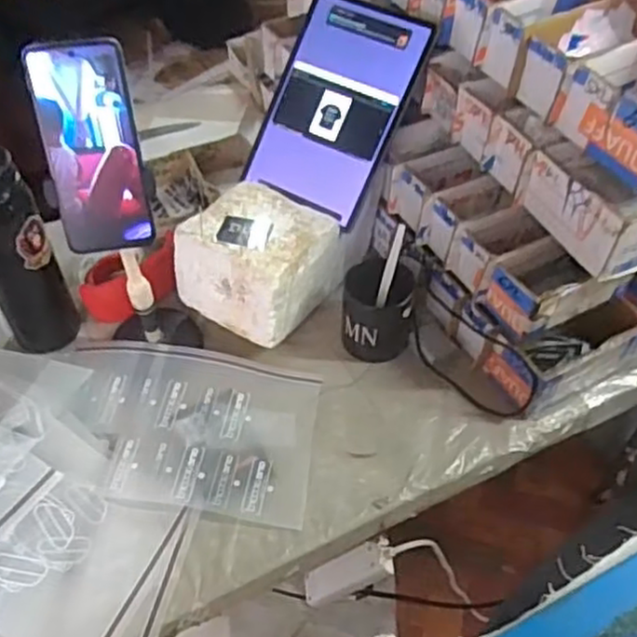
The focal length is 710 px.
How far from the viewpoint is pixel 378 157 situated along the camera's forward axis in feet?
2.77

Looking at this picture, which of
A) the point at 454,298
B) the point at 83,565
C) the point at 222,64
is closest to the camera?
the point at 83,565

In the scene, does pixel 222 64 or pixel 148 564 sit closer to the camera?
pixel 148 564

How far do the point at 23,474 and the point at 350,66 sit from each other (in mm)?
582

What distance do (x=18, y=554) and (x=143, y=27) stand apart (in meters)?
1.16

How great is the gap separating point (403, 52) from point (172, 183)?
0.39 m

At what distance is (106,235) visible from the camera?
62.8 cm

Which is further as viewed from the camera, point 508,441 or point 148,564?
point 508,441

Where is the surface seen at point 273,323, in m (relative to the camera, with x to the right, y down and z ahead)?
(-0.051, 0.006, 0.802)

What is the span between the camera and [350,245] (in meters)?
0.90

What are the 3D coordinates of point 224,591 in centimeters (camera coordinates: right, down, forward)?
(-9.0, 26.2, 66.9)

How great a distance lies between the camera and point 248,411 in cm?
79.7

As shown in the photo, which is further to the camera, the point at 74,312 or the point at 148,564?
the point at 74,312

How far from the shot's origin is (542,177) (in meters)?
0.73

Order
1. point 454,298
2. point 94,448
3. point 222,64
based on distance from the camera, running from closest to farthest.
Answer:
point 94,448 < point 454,298 < point 222,64

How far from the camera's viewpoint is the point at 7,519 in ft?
2.19

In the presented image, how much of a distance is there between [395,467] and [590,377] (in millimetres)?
257

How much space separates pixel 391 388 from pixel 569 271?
24.2 centimetres

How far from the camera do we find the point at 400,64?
831 millimetres

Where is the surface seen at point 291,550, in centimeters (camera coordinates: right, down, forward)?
(-2.7, 23.1, 69.4)

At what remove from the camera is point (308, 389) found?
0.83m

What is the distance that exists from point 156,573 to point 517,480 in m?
1.08

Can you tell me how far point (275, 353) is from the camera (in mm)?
861
